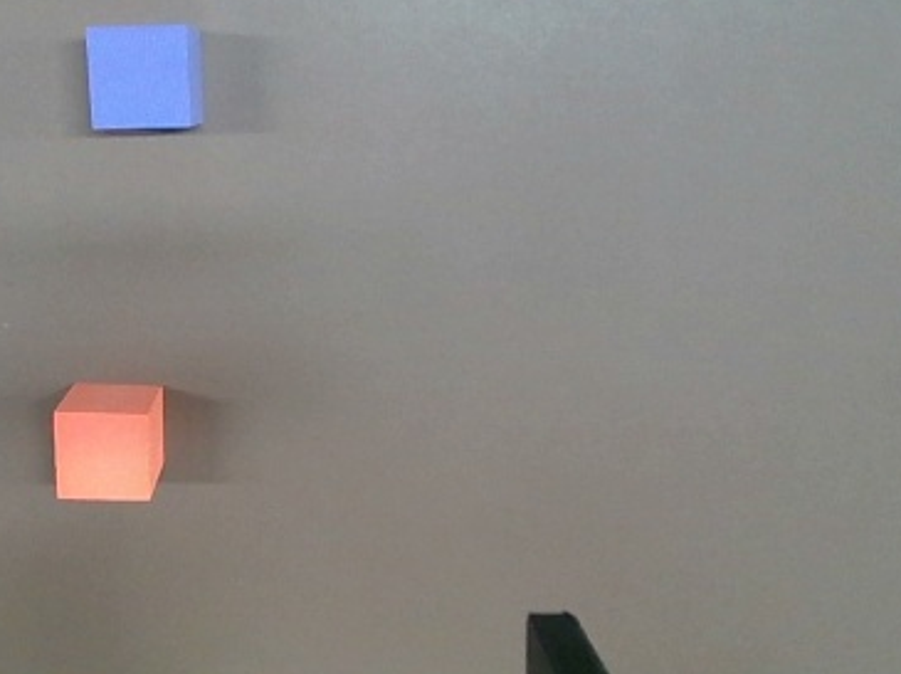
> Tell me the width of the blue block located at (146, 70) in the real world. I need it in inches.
Approx. 2.6in.
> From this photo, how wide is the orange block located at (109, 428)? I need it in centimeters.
Approx. 6.8cm.
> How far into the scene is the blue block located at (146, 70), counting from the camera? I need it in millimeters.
Approx. 564mm.
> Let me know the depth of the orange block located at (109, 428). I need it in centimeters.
Approx. 61.2cm.
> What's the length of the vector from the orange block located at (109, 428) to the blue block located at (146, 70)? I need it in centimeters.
Approx. 22.6cm.
